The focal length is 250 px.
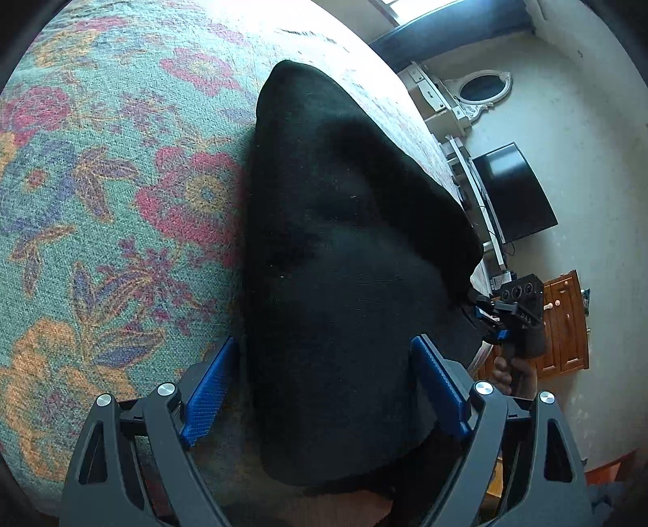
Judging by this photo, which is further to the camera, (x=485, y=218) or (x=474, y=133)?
(x=474, y=133)

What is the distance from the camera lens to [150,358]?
0.071m

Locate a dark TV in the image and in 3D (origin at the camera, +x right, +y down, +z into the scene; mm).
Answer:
(514, 194), at (1474, -586, 1432)

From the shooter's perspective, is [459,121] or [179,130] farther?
[459,121]

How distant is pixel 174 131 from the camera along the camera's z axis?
0.099 m

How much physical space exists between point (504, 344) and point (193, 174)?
35.0cm

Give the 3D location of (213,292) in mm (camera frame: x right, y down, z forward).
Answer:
(-50, 10, 100)

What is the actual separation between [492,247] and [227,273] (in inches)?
72.73

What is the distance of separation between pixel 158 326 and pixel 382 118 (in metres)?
0.512

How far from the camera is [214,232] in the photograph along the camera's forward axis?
107 millimetres

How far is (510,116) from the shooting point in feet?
5.270

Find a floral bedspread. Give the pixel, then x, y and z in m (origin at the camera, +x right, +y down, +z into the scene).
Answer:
[121,202], at (-0.086, -0.028, 0.074)

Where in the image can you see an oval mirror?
(482, 86)

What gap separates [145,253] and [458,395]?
0.133 metres

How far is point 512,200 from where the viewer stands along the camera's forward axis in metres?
1.444

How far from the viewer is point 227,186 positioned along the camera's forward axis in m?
0.119

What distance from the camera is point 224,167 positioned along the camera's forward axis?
120mm

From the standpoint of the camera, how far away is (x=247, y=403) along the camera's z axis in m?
0.096

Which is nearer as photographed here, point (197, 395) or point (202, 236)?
point (197, 395)

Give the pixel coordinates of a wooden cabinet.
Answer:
[568,324]

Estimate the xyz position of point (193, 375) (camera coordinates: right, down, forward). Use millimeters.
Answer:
(-49, 39, 75)
